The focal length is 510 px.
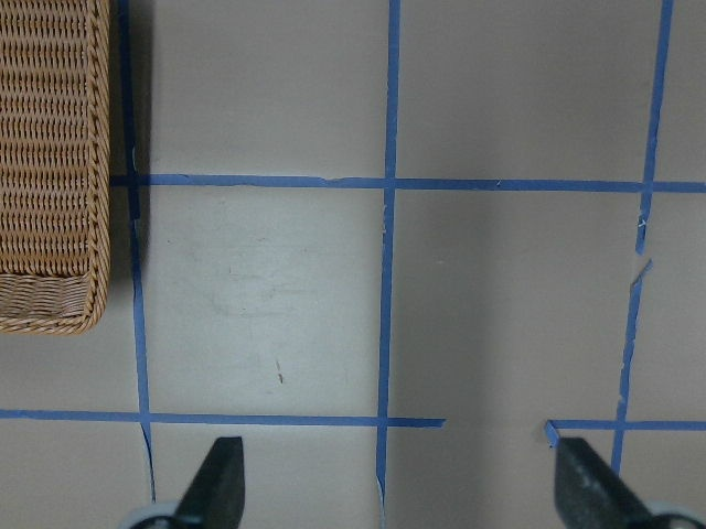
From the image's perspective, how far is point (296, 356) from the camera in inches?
20.03

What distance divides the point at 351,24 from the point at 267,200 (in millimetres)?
175

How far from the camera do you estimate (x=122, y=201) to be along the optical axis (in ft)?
1.589

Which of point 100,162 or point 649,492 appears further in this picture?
point 649,492

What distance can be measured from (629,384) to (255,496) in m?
0.400

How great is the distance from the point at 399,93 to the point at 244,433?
1.212 feet

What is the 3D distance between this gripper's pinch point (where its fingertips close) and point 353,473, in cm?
40.2

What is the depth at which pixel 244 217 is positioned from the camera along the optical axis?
486mm

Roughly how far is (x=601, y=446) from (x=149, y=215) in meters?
0.507

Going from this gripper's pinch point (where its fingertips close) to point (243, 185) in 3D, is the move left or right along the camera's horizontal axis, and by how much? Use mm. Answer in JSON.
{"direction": "left", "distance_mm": 120}

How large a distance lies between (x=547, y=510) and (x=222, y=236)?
439mm

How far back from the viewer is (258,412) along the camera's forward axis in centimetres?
51.9

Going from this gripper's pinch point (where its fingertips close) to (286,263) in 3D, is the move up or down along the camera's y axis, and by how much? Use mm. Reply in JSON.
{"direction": "up", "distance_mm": 58}

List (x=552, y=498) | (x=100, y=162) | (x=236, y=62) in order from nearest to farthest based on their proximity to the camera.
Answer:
(x=100, y=162) < (x=236, y=62) < (x=552, y=498)

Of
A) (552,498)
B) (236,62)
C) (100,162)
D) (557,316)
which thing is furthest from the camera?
(552,498)

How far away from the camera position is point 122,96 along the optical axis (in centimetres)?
46.8

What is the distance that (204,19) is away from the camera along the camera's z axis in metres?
0.456

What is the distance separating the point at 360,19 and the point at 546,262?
28.4 cm

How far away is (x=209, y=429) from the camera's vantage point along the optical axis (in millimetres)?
523

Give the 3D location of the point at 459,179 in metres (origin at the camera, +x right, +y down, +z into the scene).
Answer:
(0.095, -0.079, 0.478)

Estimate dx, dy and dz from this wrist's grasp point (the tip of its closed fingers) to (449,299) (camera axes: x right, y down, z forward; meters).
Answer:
(0.077, -0.024, 0.337)

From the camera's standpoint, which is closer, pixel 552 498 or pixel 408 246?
pixel 408 246

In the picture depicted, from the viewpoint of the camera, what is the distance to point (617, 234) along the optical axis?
0.484 metres

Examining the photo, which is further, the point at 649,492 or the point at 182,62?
the point at 649,492

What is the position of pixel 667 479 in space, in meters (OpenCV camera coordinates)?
(0.322, 0.225, 0.528)

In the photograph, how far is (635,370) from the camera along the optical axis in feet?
1.664

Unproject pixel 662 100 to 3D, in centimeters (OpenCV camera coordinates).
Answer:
(27.7, -14.8, 46.3)
